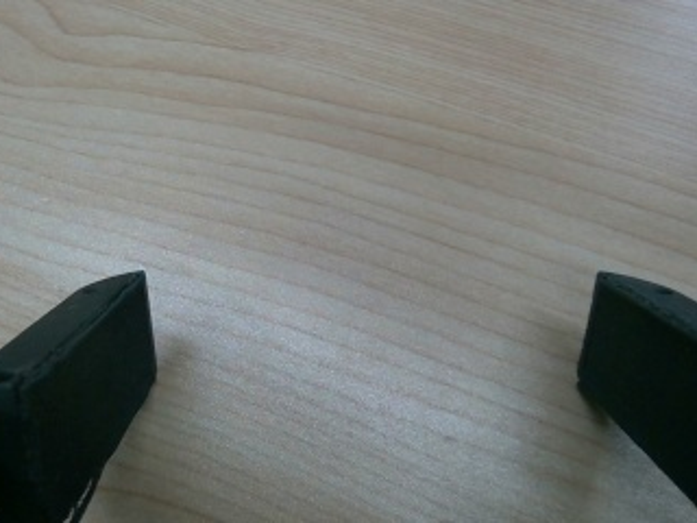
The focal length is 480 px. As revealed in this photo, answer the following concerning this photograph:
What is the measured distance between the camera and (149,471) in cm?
9.0

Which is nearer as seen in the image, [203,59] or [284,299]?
[284,299]

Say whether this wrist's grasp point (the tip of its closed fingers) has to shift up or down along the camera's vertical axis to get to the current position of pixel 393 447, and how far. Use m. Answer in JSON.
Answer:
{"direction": "down", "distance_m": 0.030}

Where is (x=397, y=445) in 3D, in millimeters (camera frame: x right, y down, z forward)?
(10, 36, 94)

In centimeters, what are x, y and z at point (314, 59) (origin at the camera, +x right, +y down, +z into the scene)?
(-1.0, -6.1, 14.2)

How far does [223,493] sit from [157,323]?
0.038 metres

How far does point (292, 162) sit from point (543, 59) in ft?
0.277

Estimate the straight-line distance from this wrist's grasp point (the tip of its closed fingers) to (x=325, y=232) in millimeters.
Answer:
16

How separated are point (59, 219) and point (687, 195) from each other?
15.9 centimetres

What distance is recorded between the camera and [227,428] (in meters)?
0.094

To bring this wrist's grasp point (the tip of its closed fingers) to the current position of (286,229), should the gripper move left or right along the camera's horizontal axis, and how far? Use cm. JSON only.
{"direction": "left", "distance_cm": 1.9}

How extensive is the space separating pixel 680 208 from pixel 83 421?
13.9 cm

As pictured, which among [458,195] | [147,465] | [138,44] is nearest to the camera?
[147,465]

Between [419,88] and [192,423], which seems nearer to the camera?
[192,423]

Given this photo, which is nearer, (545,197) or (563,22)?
(545,197)

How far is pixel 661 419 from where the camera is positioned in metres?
0.071

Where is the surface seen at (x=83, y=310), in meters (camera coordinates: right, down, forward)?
(-0.039, 0.007, 0.068)

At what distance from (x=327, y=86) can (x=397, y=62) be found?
0.023 metres

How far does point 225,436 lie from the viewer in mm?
93

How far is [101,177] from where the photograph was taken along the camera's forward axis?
11.9cm

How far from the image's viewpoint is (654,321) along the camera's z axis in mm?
71

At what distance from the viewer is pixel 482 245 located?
0.116 metres

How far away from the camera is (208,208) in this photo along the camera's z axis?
117 mm

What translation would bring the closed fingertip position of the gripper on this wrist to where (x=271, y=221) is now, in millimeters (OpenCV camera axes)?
(-22, -16, 3)

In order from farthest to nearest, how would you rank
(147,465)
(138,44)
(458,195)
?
(138,44) > (458,195) > (147,465)

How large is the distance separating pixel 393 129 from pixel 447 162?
18 millimetres

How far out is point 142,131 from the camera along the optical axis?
0.127 m
